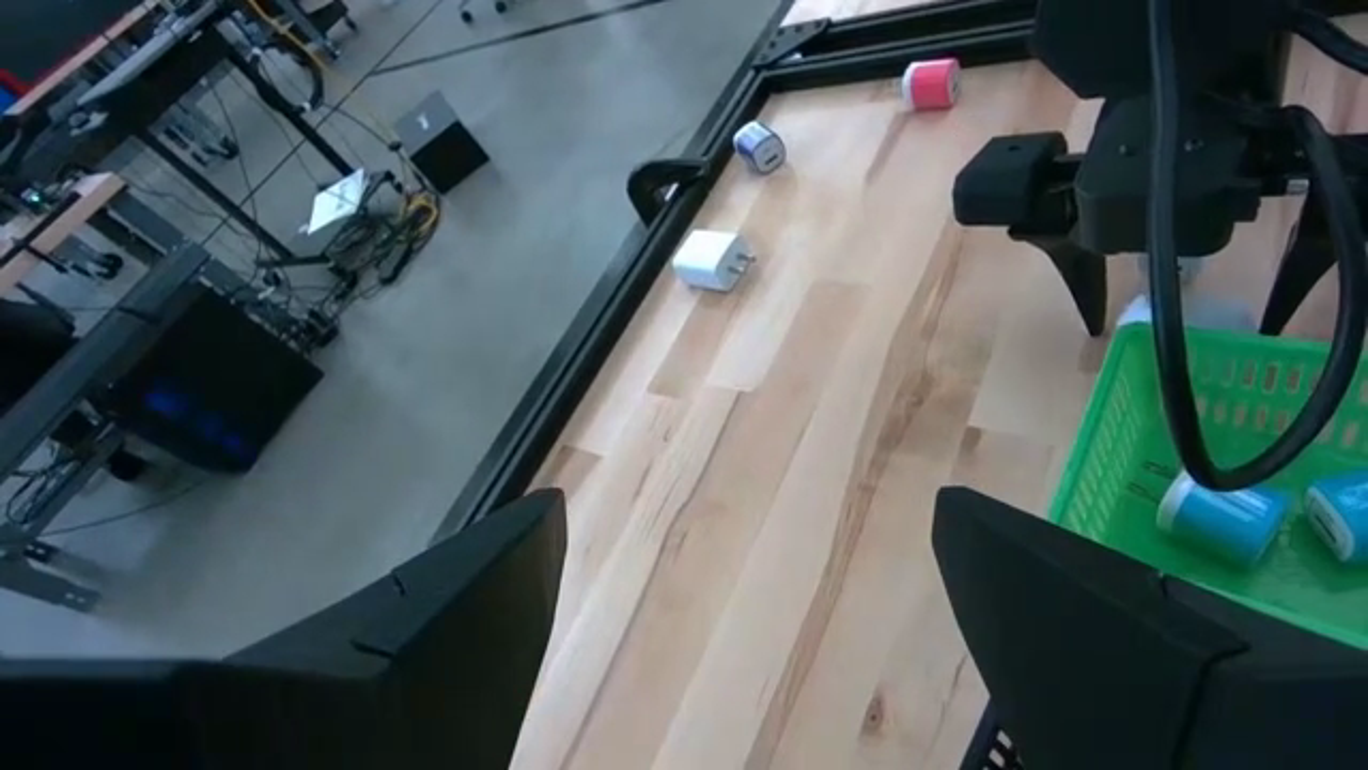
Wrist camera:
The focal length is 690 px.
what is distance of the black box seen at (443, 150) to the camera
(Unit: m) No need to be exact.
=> 3.09 m
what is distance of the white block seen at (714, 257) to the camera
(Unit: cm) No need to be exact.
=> 51 cm
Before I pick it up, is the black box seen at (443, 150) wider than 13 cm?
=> Yep
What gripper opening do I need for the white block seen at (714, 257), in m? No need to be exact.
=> 0.05 m
